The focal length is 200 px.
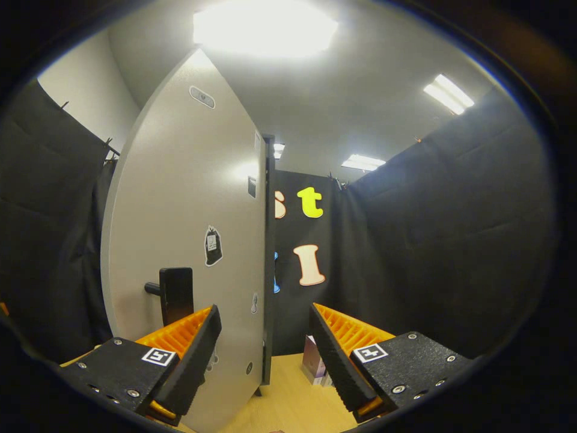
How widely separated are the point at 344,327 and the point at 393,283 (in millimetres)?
1007

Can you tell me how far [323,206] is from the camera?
1.465 m

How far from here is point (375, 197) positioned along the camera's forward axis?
1.149 metres

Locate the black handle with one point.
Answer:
(174,295)

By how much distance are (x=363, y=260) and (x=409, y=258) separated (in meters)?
0.342

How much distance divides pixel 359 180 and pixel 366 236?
0.462 metres

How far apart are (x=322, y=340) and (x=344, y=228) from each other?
1.296m

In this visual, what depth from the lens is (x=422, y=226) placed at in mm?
784

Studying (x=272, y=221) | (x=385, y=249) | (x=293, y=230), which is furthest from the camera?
(x=293, y=230)

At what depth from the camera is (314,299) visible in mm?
1125

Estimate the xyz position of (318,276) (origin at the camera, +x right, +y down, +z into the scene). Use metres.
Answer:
(0.202, 0.438, 1.200)

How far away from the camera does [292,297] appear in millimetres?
1102

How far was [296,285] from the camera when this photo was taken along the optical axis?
1140 mm

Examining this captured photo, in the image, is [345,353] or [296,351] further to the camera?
[296,351]

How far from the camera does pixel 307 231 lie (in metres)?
1.330

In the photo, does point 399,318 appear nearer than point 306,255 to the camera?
Yes

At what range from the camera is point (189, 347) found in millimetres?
73

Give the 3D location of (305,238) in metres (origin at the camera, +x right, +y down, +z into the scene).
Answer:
(0.114, 0.168, 1.303)

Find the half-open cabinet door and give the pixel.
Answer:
(189, 228)
